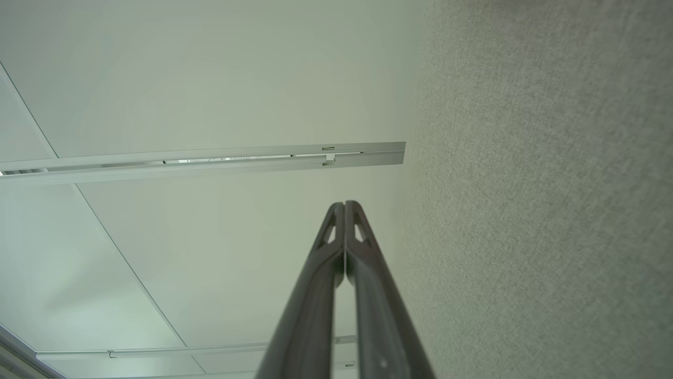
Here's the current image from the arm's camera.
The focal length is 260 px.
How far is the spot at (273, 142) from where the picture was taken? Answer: About 72.5cm.
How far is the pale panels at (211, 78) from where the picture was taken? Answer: About 62.6cm.
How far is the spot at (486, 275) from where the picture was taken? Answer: About 20.0cm.
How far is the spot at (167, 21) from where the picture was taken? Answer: About 55.6cm.
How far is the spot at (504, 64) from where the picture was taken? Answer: About 17.1cm.
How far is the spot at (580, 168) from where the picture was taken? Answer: About 12.4cm.
